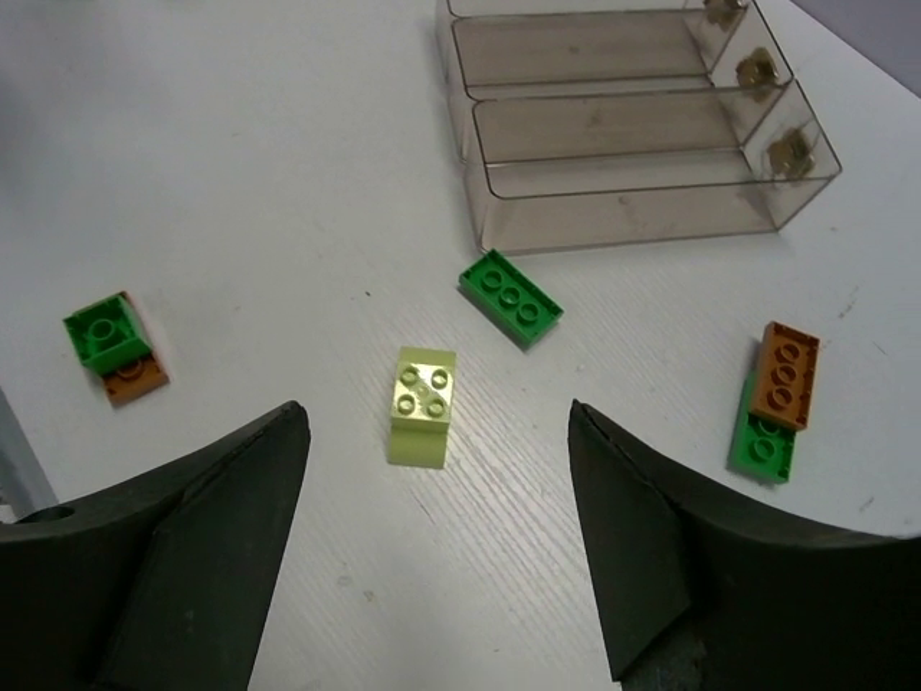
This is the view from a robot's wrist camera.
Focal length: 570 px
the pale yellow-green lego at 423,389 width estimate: 3.2 cm.
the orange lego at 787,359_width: 3.6 cm.
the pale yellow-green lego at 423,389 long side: 6.6 cm.
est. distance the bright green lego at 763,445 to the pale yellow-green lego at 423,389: 20.9 cm.
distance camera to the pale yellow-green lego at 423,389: 30.1 cm.
